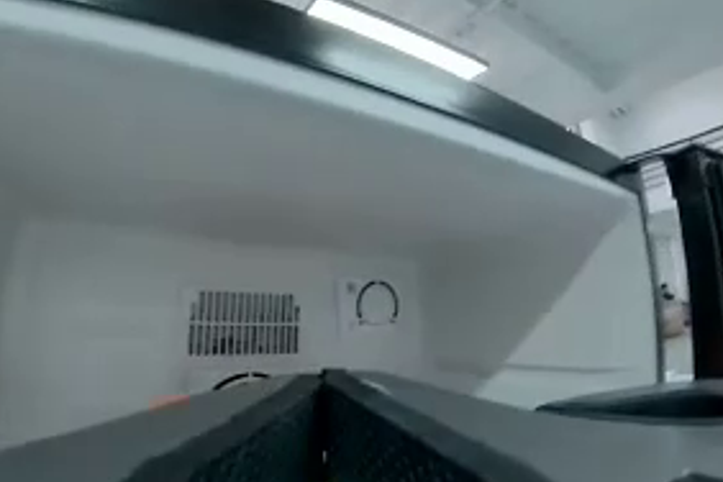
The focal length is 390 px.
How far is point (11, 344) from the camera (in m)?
0.19
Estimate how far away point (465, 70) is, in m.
2.20
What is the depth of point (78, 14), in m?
0.08
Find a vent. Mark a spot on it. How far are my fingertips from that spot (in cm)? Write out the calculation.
Where the fingertips would meet: pixel (343, 363), depth ≈ 11.0 cm
Vent: pixel (244, 321), depth ≈ 27.9 cm
Forward = object depth - fingertip depth = 27.9 - 11.0 = 16.9 cm
Right of the fingertips ≈ -6.2 cm
Down from the fingertips ≈ 4.9 cm
Distance = √(forward² + right² + down²) = √(16.9² + (-6.2)² + 4.9²) = 18.7 cm
